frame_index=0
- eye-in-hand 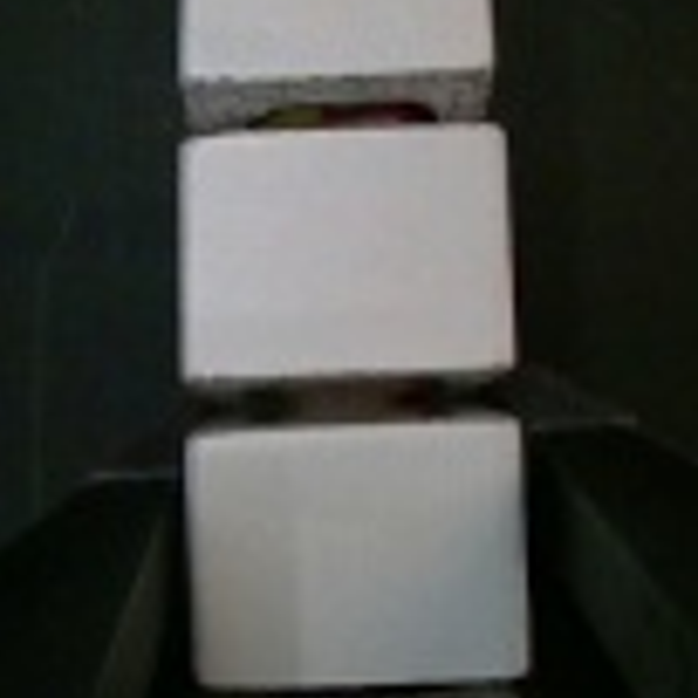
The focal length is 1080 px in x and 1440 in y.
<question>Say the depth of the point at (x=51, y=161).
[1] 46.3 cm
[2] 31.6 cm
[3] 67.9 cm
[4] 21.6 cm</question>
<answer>[4] 21.6 cm</answer>
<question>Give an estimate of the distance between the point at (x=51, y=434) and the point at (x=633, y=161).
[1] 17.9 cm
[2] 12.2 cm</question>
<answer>[2] 12.2 cm</answer>
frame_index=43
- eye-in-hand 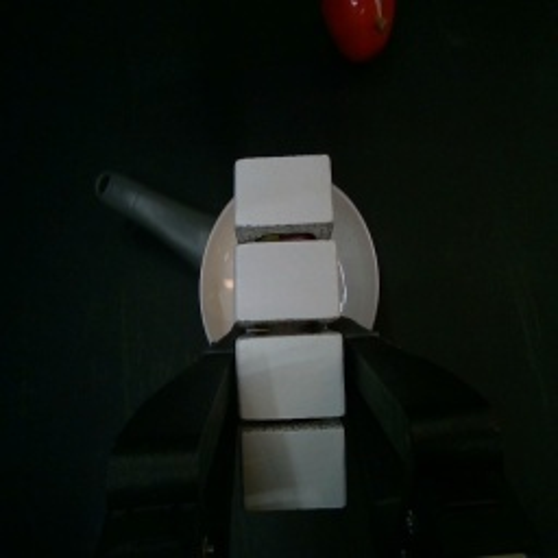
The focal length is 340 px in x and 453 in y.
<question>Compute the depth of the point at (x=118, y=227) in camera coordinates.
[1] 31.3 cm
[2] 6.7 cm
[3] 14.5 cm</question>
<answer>[1] 31.3 cm</answer>
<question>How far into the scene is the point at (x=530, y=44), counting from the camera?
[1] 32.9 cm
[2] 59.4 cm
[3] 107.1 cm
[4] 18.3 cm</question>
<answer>[1] 32.9 cm</answer>
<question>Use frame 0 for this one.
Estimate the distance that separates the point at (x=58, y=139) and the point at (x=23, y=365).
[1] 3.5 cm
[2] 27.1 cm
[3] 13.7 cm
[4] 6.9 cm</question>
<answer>[1] 3.5 cm</answer>
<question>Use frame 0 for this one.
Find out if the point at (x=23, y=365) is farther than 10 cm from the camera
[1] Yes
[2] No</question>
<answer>[1] Yes</answer>
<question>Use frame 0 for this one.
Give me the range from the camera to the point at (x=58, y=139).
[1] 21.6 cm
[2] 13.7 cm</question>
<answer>[1] 21.6 cm</answer>
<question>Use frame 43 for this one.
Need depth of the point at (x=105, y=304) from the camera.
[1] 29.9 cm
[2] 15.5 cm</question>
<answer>[1] 29.9 cm</answer>
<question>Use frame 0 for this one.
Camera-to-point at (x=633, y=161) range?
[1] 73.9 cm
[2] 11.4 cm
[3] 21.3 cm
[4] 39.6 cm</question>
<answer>[3] 21.3 cm</answer>
